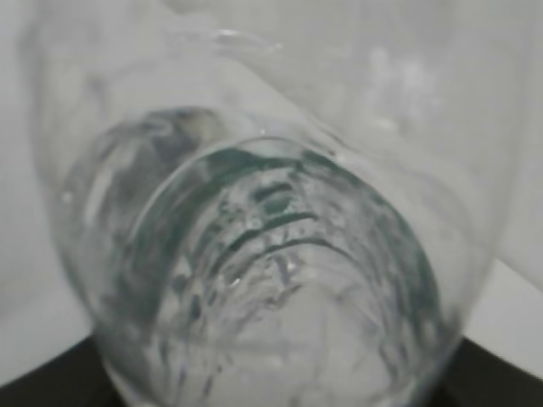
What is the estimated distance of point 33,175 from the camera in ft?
0.913

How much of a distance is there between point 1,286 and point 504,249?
482 millimetres

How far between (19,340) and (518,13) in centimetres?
44.9

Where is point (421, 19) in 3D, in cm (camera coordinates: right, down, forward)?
(14.2, -16.3, 40.4)

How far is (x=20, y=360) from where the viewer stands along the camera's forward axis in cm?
20.1

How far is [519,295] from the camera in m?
0.458

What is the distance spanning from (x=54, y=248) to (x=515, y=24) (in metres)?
0.418

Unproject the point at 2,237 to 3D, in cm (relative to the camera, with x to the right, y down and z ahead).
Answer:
(-15.4, 2.8, 23.8)

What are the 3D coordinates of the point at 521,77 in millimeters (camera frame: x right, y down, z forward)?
(233, -104, 395)

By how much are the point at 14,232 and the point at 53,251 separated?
23 millimetres

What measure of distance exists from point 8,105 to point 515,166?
0.455 metres

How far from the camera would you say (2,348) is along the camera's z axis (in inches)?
7.89

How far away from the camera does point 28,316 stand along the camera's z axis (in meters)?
0.216

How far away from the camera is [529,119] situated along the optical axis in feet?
1.343

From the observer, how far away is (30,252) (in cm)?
24.0

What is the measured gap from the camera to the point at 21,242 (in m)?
0.242

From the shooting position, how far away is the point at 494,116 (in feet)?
1.349
